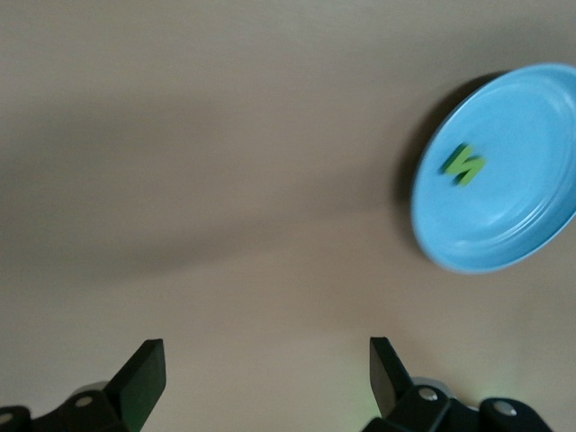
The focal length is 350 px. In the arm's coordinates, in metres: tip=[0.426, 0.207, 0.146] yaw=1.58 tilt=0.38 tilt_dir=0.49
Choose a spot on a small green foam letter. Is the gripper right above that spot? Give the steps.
Small green foam letter: at (463, 166)
Going straight down, the gripper lands at: (243, 211)
Offset right in the picture ≈ 0.199 m
Offset up in the picture ≈ 0.030 m
Picture right, in the arm's axes = (cos(yaw), sin(yaw)) = (cos(1.58), sin(1.58)) = (-0.009, 1.000)
Picture up, in the arm's axes = (-sin(yaw), cos(yaw)) = (-1.000, -0.009)
Move = offset right · picture right + offset up · picture up = 0.199 · (-0.009, 1.000) + 0.030 · (-1.000, -0.009) = (-0.032, 0.199) m
New position = tip + move = (0.426, 0.207) + (-0.032, 0.199) = (0.394, 0.406) m
Length of the move = √((-0.032)² + 0.199²) = 0.202 m
Lined up (within 0.02 m)? 0.202 ≥ 0.02, so no
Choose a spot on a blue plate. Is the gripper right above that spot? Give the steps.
Blue plate: at (495, 193)
Going straight down, the gripper lands at: (243, 211)
Offset right in the picture ≈ 0.249 m
Offset up in the picture ≈ -0.003 m
Picture right, in the arm's axes = (cos(yaw), sin(yaw)) = (cos(1.58), sin(1.58)) = (-0.009, 1.000)
Picture up, in the arm's axes = (-sin(yaw), cos(yaw)) = (-1.000, -0.009)
Move = offset right · picture right + offset up · picture up = 0.249 · (-0.009, 1.000) + (-0.003) · (-1.000, -0.009) = (0.001, 0.249) m
New position = tip + move = (0.426, 0.207) + (0.001, 0.249) = (0.427, 0.456) m
Length of the move = √(0.001² + 0.249²) = 0.249 m
Lined up (within 0.02 m)? 0.249 ≥ 0.02, so no
